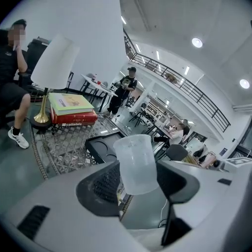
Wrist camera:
- From this vantage point, how far off is pixel (x=152, y=93)? (Unit: m) Digits only.
= 4.00
- How far apart, point to point, are the tray seen at (x=100, y=146) and the cup seen at (x=135, y=163)? (Unit: m) Digits only.
= 0.34
- The tray seen at (x=100, y=146) is how far from the camera? (Unit: m) Digits only.
= 0.38
- Quick one: depth of the cup seen at (x=135, y=163)? (Unit: m) Digits only.
= 0.09
- Please determine how far apart pixel (x=80, y=142) and pixel (x=77, y=76) are. (Unit: m) Digits only.
= 2.47
